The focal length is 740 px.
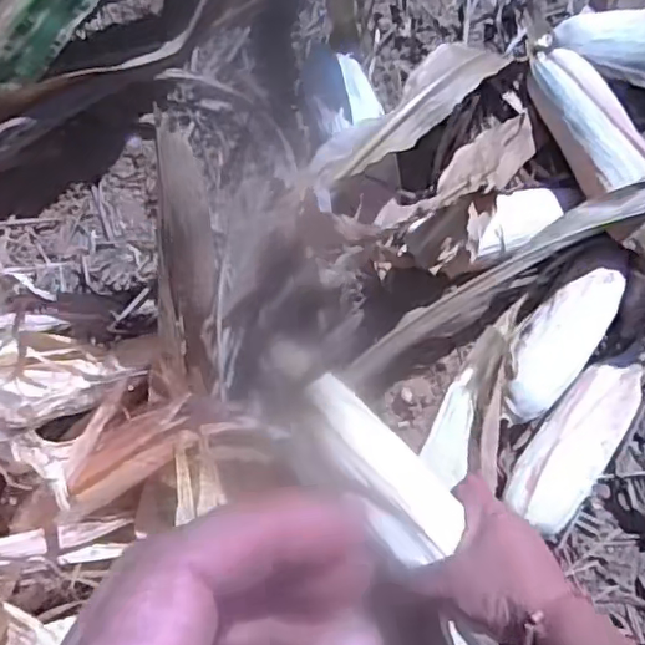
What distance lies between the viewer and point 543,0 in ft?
2.18

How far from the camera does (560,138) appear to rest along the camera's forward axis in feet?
2.02

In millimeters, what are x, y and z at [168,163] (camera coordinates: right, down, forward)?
(-83, -86, 395)

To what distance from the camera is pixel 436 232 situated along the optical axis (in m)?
0.58

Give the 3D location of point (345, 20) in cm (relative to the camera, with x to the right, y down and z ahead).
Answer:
(1.9, -25.1, 60.1)

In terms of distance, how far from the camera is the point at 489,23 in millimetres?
641

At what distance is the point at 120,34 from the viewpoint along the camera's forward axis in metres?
0.63

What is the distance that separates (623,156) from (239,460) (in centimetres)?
39.0

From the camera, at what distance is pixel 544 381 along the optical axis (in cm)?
58.7

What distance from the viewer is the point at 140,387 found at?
0.49 meters

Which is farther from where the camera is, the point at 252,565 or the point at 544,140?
the point at 544,140

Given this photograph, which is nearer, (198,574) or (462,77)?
(198,574)

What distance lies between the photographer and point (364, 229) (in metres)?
0.37

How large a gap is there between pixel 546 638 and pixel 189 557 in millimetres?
319

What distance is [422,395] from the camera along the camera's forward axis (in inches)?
23.53

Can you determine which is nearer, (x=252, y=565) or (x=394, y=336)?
(x=252, y=565)

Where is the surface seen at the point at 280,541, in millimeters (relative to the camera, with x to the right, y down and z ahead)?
(-8, 42, 145)

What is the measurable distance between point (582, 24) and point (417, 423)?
370 mm

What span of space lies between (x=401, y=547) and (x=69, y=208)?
1.236 ft

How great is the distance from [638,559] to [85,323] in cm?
49.0

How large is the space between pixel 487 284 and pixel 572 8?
12.29 inches

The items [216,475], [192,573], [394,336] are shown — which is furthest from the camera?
[394,336]

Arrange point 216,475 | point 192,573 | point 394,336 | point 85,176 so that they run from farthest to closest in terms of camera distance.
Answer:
point 85,176, point 394,336, point 216,475, point 192,573
